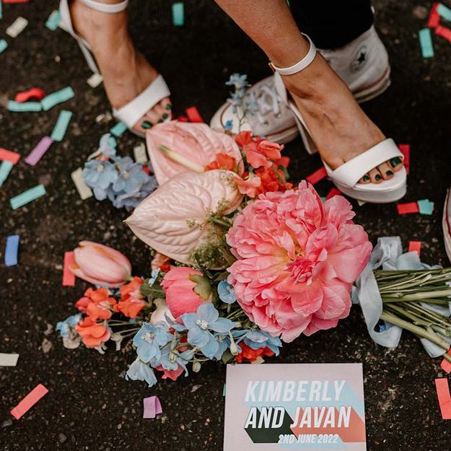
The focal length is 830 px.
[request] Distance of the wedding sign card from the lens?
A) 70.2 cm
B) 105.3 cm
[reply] B
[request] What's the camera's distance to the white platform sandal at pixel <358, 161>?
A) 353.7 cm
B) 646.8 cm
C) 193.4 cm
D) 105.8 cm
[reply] D
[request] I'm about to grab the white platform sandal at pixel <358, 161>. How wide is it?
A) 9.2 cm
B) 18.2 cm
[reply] A
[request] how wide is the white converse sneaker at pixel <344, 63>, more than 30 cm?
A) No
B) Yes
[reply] A
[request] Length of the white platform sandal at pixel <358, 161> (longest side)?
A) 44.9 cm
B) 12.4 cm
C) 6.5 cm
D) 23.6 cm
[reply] D
